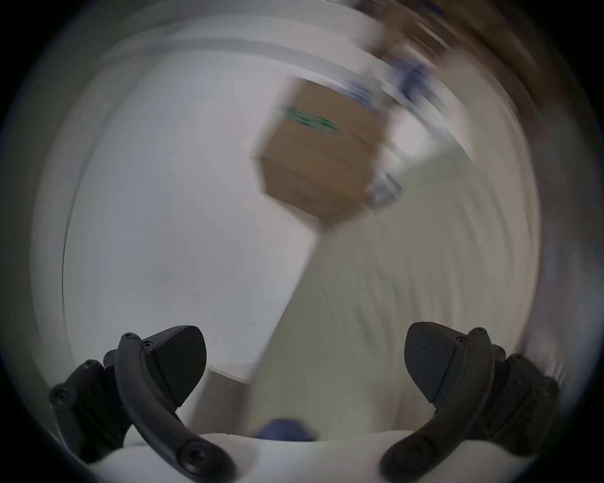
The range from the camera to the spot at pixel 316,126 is 67.6 centimeters.
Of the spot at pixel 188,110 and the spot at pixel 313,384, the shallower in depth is the spot at pixel 313,384.
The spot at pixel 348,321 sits 49.4 centimeters from the camera.
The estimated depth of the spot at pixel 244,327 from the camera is 122.5 centimeters.
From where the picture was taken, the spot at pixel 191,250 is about 115.0 centimeters away.
